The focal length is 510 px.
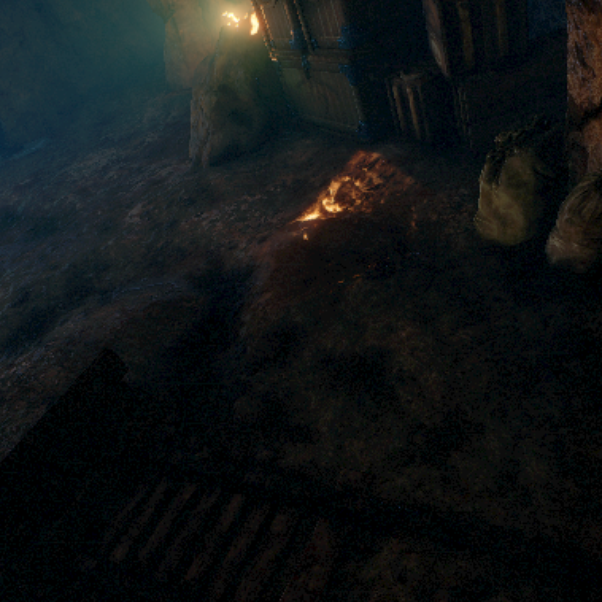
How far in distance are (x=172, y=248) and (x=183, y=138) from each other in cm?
410

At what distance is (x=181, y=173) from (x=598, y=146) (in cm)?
609

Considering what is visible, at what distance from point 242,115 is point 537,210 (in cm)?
500

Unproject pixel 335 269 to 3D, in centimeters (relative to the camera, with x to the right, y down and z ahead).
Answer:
(28, -22, 398)

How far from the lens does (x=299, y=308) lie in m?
3.78

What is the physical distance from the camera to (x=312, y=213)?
5204mm

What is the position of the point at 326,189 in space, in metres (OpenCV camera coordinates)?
(0.28, -1.12, 5.53)

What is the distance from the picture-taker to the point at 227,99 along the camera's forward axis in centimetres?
742

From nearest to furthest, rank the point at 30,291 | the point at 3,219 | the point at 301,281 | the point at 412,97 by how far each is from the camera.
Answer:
the point at 301,281
the point at 412,97
the point at 30,291
the point at 3,219

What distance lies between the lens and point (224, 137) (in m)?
7.30

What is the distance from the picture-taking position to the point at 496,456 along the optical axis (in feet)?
7.52

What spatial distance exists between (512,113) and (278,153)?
3.12 metres

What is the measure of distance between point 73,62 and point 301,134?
11.9 m

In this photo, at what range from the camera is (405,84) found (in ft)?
17.4

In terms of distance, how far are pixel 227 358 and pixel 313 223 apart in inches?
68.0

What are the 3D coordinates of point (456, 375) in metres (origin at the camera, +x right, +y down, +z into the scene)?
(0.86, 0.42, 2.74)

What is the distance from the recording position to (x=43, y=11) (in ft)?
51.2

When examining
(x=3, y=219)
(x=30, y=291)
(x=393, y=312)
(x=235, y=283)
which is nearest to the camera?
(x=393, y=312)

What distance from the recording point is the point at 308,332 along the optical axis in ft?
11.8

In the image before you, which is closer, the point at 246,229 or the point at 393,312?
the point at 393,312

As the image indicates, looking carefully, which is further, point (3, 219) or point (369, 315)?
point (3, 219)

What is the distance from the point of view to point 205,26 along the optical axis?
1137 centimetres

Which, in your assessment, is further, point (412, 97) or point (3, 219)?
point (3, 219)
